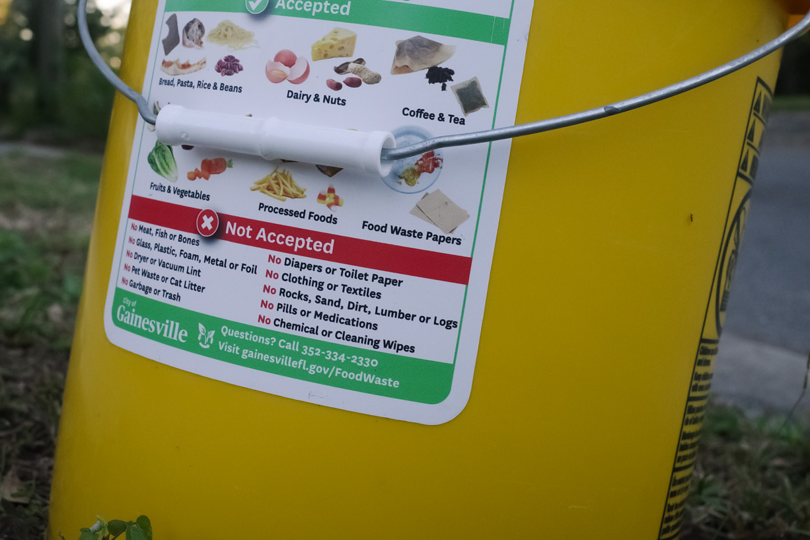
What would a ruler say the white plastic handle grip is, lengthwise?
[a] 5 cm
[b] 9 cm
[b]
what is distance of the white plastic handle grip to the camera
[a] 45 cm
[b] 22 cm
[a]
